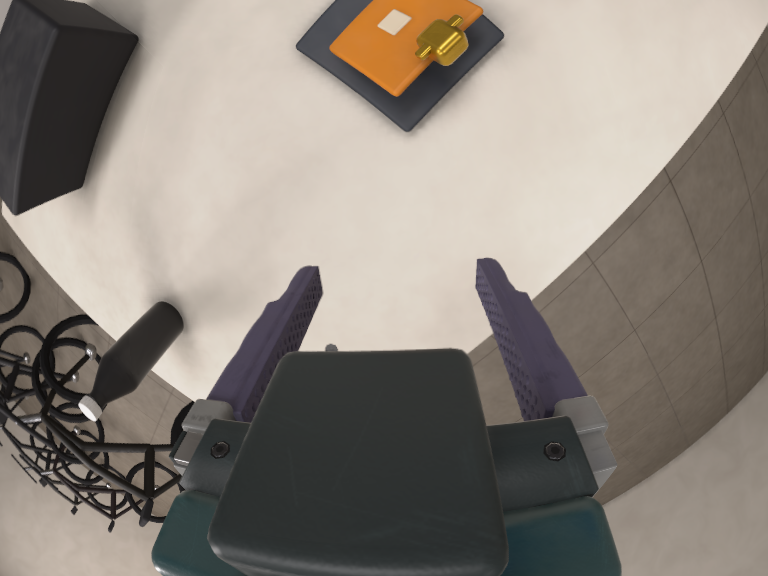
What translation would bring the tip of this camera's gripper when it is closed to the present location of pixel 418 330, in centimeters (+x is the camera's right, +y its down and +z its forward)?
(4.4, 6.9, 31.0)

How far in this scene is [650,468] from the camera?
7.557 feet

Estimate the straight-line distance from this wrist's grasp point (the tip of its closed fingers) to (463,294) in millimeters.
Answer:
297

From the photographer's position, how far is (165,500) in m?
3.170

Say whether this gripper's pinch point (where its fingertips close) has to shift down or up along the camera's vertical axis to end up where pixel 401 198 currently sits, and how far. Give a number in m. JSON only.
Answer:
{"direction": "up", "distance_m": 0.103}

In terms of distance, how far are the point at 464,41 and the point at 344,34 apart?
146 mm

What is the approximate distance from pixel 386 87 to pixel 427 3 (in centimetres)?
10.7

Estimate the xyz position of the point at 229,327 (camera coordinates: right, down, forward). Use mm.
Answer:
(-255, 65, 496)

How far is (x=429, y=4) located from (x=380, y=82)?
10.3 centimetres

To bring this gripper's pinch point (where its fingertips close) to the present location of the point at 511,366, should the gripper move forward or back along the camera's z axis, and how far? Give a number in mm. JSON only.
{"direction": "back", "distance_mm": 66}

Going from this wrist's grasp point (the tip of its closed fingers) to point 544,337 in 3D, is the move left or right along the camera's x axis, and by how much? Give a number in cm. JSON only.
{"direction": "right", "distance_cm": 4.6}

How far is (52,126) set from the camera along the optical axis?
0.230m

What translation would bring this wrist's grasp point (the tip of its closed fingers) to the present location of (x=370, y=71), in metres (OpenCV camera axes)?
(-0.020, -0.206, 0.103)

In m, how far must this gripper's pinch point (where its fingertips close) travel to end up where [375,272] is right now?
0.269

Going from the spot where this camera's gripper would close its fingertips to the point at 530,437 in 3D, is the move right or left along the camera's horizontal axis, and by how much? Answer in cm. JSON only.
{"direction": "right", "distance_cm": 2.2}

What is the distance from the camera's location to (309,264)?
0.436 metres

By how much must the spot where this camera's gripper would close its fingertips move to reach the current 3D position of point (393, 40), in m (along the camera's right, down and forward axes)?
(0.002, -0.237, 0.088)

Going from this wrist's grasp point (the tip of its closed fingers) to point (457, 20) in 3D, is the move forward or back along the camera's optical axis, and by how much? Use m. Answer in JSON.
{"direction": "forward", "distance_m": 0.032}

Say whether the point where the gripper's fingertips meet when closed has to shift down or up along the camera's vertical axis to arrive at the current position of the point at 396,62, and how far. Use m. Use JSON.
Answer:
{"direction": "up", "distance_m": 0.208}

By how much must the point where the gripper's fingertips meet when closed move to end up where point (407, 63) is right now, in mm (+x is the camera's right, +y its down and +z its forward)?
(15, -203, 87)
